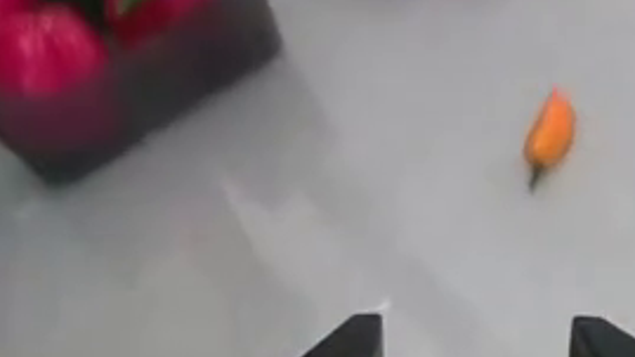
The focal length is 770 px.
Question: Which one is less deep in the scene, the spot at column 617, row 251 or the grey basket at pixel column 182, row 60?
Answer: the spot at column 617, row 251

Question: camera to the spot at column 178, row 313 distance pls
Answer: 37.3 cm

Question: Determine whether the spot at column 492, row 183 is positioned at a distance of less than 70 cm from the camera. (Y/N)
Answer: Y

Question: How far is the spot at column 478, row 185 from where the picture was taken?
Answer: 35.7 cm

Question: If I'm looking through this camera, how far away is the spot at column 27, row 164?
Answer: 48.8 cm

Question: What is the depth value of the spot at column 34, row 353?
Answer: 39.2 cm

